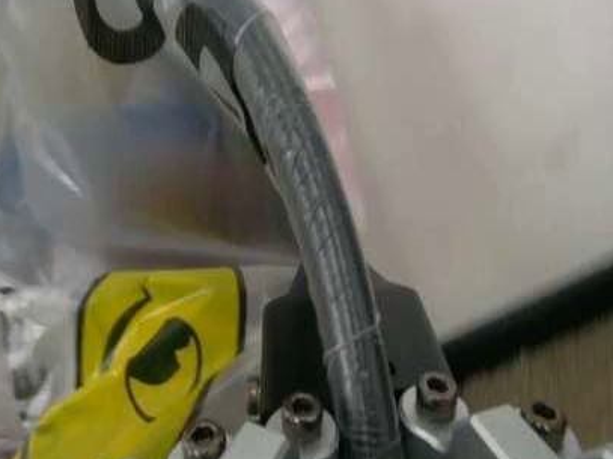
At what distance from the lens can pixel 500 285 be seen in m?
0.471

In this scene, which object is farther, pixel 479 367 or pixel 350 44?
pixel 479 367

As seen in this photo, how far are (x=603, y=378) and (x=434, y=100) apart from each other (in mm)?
256

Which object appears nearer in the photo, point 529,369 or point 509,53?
point 509,53

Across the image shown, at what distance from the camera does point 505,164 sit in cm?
42.4

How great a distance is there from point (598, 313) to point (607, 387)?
0.062 m

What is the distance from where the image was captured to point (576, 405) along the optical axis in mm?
449

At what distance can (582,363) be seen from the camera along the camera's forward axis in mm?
473

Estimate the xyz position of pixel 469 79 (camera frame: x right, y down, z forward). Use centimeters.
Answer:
(12.5, -8.6, 39.2)

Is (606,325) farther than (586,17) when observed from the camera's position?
Yes

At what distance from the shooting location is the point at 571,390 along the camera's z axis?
1.512 feet

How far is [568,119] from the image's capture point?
41.5cm

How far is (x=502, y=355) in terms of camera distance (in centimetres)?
49.7

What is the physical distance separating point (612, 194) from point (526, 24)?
155 mm

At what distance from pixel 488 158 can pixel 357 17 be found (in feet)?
0.477

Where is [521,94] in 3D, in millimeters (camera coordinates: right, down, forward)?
(169, -79, 402)

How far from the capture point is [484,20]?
37.7cm
